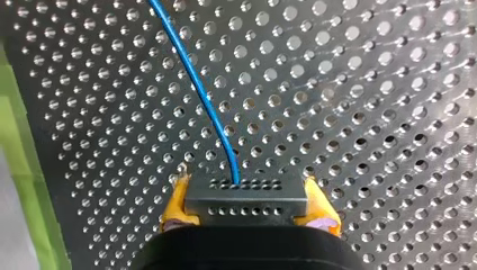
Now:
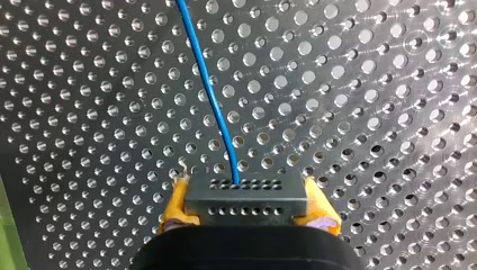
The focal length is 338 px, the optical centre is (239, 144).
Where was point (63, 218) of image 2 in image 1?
[81, 195]
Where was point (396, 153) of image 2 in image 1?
[409, 144]
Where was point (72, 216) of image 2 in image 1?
[90, 193]
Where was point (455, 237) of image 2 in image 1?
[462, 227]
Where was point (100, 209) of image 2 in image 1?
[117, 188]
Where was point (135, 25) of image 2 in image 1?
out of view
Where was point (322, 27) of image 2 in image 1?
out of view
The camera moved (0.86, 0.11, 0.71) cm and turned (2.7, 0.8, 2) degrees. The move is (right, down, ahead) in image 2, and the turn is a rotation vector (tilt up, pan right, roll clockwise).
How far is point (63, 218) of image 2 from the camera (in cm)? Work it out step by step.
Same point in image 1: (81, 195)
Lens distortion: small
With the camera's turn undone = (81, 195) rotated by (-2.7, -0.8, -2) degrees = (76, 217)
Disparity in x = 76 − 63 = 13 px
Pixels from centre = 76 − 239 = -163 px
Depth = (focal length × move right − pixels from centre × move ahead) / disparity = (338 × 0.86 − (-163) × 0.71) / 13 = (290.68 − (-115.73)) / 13 = 406.41 / 13 = 31.3 cm
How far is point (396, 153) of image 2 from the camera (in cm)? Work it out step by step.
Same point in image 1: (409, 144)
Lens distortion: small
With the camera's turn undone = (409, 144) rotated by (-2.7, -0.8, -2) degrees = (403, 154)
Disparity in x = 403 − 396 = 7 px, too small to triangulate
Depth ≈ 24.3 cm
